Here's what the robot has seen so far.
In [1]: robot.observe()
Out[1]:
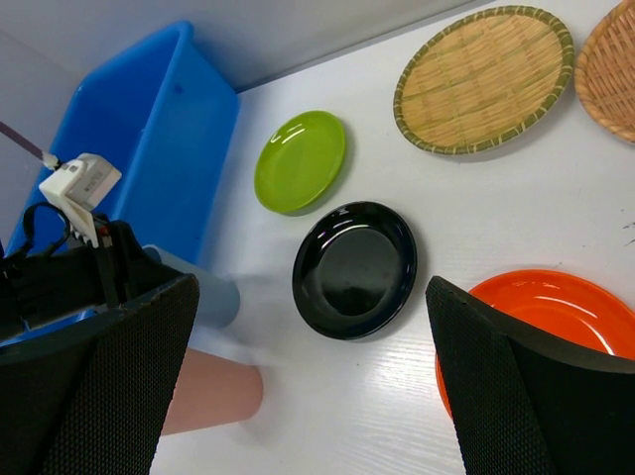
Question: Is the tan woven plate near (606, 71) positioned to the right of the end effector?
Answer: Yes

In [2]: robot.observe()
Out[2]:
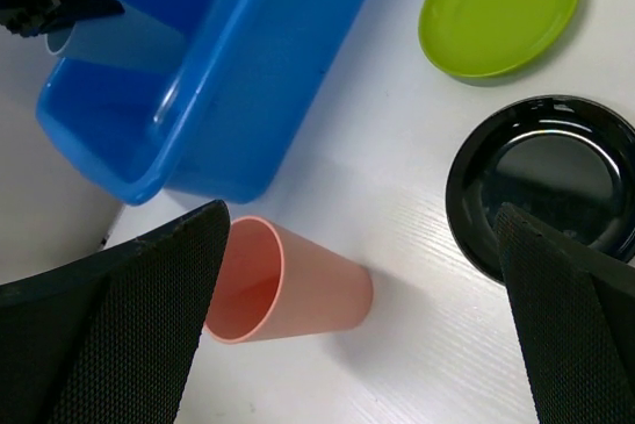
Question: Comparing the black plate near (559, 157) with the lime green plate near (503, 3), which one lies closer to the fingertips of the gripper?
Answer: The black plate

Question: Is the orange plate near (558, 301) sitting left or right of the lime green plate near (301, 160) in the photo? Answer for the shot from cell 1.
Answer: Right

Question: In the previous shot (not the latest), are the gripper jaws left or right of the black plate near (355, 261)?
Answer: Left

